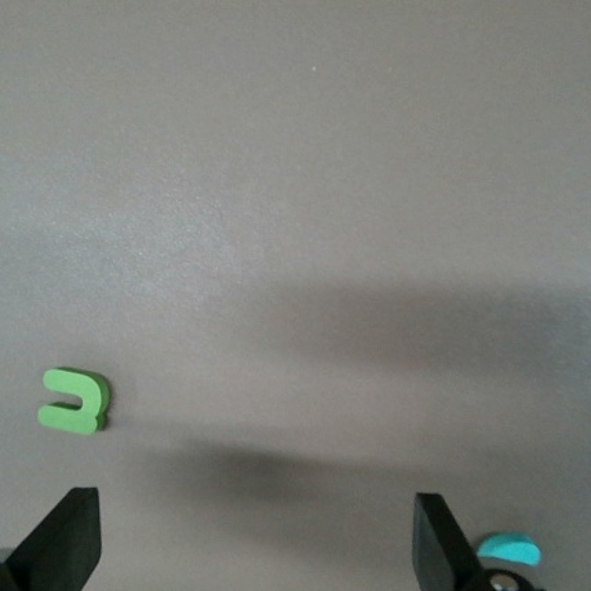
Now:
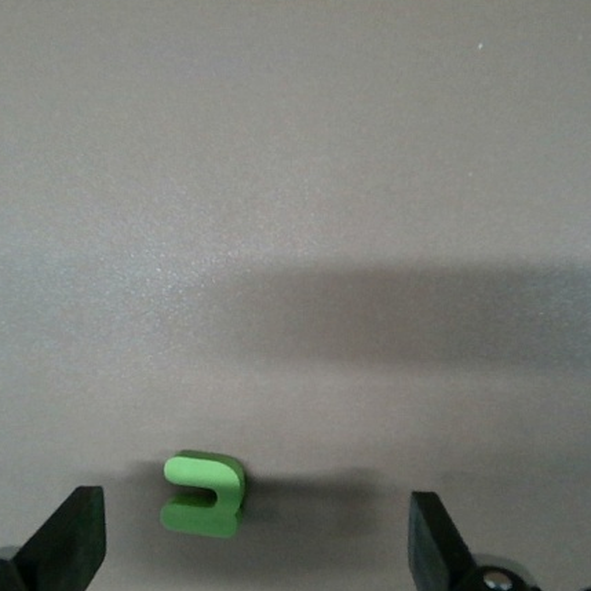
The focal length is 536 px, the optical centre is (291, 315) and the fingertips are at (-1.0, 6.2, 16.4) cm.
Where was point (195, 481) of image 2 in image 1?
[67, 388]
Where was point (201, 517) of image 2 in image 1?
[68, 416]
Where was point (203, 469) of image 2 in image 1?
[73, 379]
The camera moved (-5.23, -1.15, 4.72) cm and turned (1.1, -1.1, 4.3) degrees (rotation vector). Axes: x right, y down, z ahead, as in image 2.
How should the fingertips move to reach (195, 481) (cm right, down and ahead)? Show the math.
Match in image 1: (67, 388)
Lens distortion: small
Without the rotation = (67, 388) rotated by (-1.1, 1.1, -4.3) degrees = (85, 414)
Shift in x = 85 − 195 = -110 px
Pixels from centre = 85 − 291 = -206 px
Depth = (focal length × move right − pixels from centre × move ahead) ÷ shift = (536 × (-5.23) − (-206) × 4.72) ÷ (-110) = (-2803.28 − (-972.32)) ÷ (-110) = -1830.96 ÷ (-110) = 16.6 cm
Right of the camera = (x − centre x) × depth ÷ focal length = (195 − 291) × 16.6 ÷ 536 = -3.0 cm
Down from the camera = (y − centre y) × depth ÷ focal length = (481 − 315) × 16.6 ÷ 536 = 5.1 cm
Offset = (right, down, depth) − fingertips = (-3.0, 5.1, 16.6) − (-1.0, 6.2, 16.4) = (-2.0, -1.1, 0.2) cm
Between the fingers? maybe
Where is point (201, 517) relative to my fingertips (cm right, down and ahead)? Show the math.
Match in image 1: (68, 416)
Lens distortion: small
Without the rotation = (68, 416) rotated by (-1.1, 1.1, -4.3) degrees = (88, 442)
Shift in x = 88 − 201 = -113 px
Pixels from centre = 88 − 291 = -203 px
Depth = (focal length × move right − pixels from centre × move ahead) ÷ shift = (536 × (-5.23) − (-203) × 4.72) ÷ (-113) = (-2803.28 − (-958.16)) ÷ (-113) = -1845.12 ÷ (-113) = 16.3 cm
Right of the camera = (x − centre x) × depth ÷ focal length = (201 − 291) × 16.3 ÷ 536 = -2.7 cm
Down from the camera = (y − centre y) × depth ÷ focal length = (517 − 315) × 16.3 ÷ 536 = 6.1 cm
Offset = (right, down, depth) − fingertips = (-2.7, 6.1, 16.3) − (-1.0, 6.2, 16.4) = (-1.7, -0.1, -0.1) cm
Between the fingers? yes
